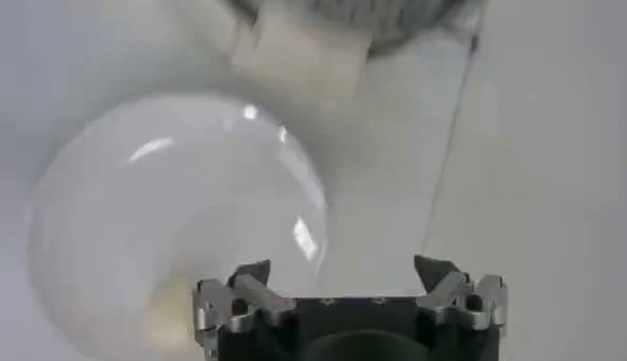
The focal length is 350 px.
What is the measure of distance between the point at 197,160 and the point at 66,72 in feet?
0.49

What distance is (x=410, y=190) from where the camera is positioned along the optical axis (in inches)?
20.88

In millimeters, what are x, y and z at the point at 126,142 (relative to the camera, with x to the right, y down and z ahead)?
(-192, -39, 367)

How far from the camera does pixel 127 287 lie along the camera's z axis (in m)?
0.39

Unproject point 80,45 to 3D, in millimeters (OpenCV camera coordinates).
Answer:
(-234, -135, 359)

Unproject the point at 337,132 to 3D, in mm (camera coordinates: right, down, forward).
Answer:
(33, -66, 476)

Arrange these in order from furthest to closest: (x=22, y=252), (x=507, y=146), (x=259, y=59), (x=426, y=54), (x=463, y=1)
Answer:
(x=507, y=146)
(x=426, y=54)
(x=22, y=252)
(x=463, y=1)
(x=259, y=59)

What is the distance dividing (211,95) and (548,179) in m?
0.60

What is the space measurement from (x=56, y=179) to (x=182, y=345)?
226mm

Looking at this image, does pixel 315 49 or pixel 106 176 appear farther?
pixel 106 176

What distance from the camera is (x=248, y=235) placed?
43.4cm

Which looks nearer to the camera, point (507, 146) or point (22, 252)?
point (22, 252)

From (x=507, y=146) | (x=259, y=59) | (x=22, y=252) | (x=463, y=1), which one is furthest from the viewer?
(x=507, y=146)

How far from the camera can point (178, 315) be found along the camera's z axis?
16.09 inches

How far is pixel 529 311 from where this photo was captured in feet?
2.05

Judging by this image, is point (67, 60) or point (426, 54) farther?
point (426, 54)

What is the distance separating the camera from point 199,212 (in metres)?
0.41

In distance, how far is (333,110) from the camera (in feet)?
1.55

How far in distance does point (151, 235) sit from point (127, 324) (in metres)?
0.10

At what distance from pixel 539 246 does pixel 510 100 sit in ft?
0.90

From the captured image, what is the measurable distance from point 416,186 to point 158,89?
373 mm

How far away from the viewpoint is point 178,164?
397 mm

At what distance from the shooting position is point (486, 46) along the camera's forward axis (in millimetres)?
566
